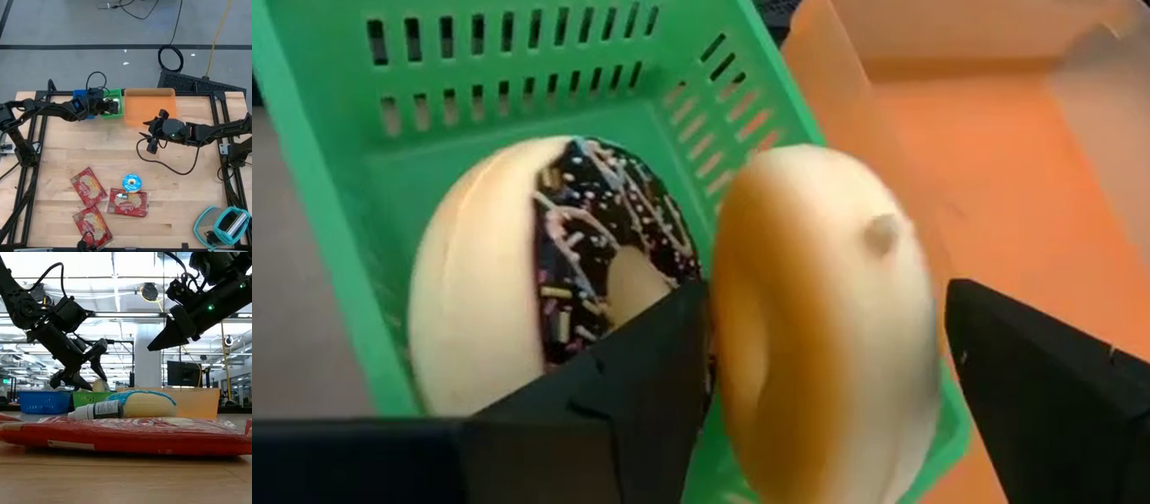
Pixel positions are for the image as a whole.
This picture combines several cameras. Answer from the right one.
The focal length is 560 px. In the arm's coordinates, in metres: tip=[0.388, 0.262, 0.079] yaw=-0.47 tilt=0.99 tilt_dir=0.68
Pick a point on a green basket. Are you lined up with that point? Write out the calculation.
Green basket: at (326, 39)
Where the gripper would land if lowered straight down: (826, 298)
Gap right in the picture ≈ -0.099 m
Gap up in the picture ≈ 0.047 m
Picture right, in the arm's axes = (cos(yaw), sin(yaw)) = (cos(-0.47), sin(-0.47)) = (0.892, -0.453)
Picture up, in the arm's axes = (-sin(yaw), cos(yaw)) = (0.453, 0.892)
Move = gap right × picture right + gap up × picture up = -0.099 × (0.892, -0.453) + 0.047 × (0.453, 0.892) = (-0.067, 0.087) m
Goal = tip + move = (0.388, 0.262) + (-0.067, 0.087) = (0.321, 0.349) m
Distance to move = √((-0.067)² + 0.087²) = 0.110 m
Lined up (within 0.02 m)? 0.110 ≥ 0.02, so no
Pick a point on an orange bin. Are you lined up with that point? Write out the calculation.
Orange bin: at (1080, 162)
Where the gripper would land if lowered straight down: (826, 298)
Gap right in the picture ≈ 0.243 m
Gap up in the picture ≈ 0.151 m
Picture right, in the arm's axes = (cos(yaw), sin(yaw)) = (cos(-0.47), sin(-0.47)) = (0.892, -0.453)
Picture up, in the arm's axes = (-sin(yaw), cos(yaw)) = (0.453, 0.892)
Move = gap right × picture right + gap up × picture up = 0.243 × (0.892, -0.453) + 0.151 × (0.453, 0.892) = (0.285, 0.025) m
Goal = tip + move = (0.388, 0.262) + (0.285, 0.025) = (0.673, 0.287) m
Distance to move = √(0.285² + 0.025²) = 0.286 m
Lined up (within 0.02 m)? 0.286 ≥ 0.02, so no
